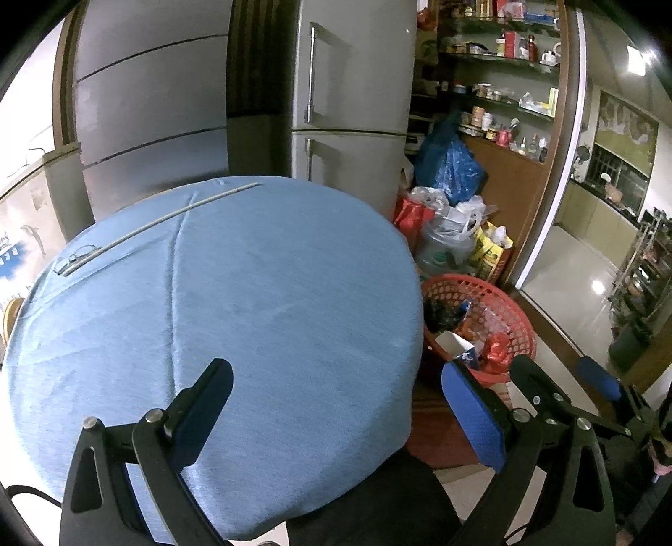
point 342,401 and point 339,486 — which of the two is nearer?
point 339,486

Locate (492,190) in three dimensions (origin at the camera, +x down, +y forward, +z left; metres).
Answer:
(-0.532, 1.158, -0.871)

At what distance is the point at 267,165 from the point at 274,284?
4.470 feet

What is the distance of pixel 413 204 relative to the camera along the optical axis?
3.830 ft

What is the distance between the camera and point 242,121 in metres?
1.19

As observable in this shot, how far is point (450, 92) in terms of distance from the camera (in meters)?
1.19

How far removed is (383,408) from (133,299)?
360 millimetres

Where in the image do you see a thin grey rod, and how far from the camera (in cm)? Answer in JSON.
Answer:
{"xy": [156, 222], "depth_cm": 47.0}

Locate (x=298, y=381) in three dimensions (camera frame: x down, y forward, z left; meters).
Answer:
(0.089, 0.231, 0.034)

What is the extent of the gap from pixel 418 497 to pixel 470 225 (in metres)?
1.25

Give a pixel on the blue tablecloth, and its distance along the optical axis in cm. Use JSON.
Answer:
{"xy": [231, 303], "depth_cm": 30.3}

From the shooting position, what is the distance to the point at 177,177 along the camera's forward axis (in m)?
0.70

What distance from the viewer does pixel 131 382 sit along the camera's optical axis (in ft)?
0.66

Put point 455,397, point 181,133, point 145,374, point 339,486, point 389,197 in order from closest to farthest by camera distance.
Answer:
1. point 455,397
2. point 339,486
3. point 145,374
4. point 181,133
5. point 389,197

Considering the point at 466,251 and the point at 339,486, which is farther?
the point at 466,251

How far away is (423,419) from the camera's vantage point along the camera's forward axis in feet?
1.20

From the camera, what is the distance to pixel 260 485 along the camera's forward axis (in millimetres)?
152

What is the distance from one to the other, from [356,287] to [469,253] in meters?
0.94

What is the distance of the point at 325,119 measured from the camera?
2.642 feet
